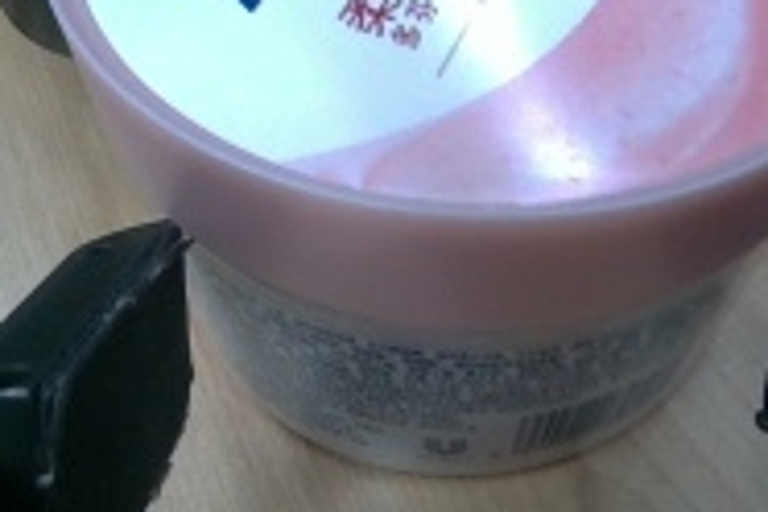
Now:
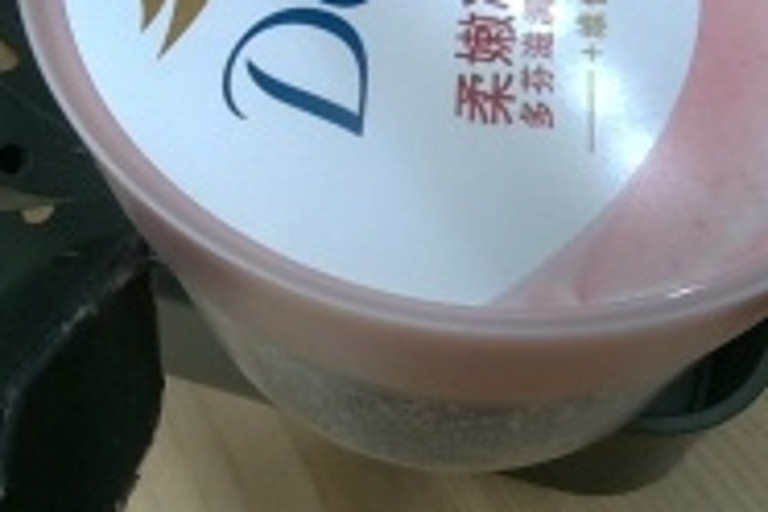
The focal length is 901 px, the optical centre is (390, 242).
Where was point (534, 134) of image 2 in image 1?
moved
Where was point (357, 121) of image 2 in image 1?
moved
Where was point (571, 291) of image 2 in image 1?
moved
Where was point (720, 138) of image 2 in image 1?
moved
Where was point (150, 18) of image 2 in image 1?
moved
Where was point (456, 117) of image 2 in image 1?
moved
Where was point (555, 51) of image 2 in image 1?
moved
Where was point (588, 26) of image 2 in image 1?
moved
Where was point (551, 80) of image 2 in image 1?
moved
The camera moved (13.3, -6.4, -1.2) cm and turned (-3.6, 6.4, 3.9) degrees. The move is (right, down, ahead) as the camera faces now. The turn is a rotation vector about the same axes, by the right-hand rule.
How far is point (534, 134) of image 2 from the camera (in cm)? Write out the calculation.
Match in image 1: it moved, so can't triangulate
Estimated depth: about 6.7 cm
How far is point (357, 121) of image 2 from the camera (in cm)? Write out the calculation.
Match in image 1: it moved, so can't triangulate
Estimated depth: about 6.8 cm
